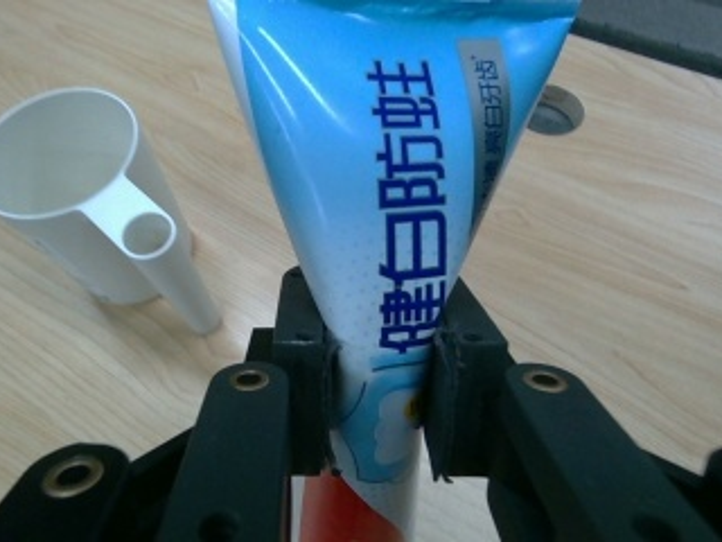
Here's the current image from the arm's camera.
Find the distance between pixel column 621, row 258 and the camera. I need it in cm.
Roughly 29.8 cm from the viewpoint.
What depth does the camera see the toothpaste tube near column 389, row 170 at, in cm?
7.1 cm from the camera.
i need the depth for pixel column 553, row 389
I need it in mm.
Close to 72 mm.
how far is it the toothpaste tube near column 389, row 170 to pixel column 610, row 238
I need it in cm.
It's about 27.5 cm.
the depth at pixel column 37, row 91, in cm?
The camera is 35.6 cm from pixel column 37, row 91.
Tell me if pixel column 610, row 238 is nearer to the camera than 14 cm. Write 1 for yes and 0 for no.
0
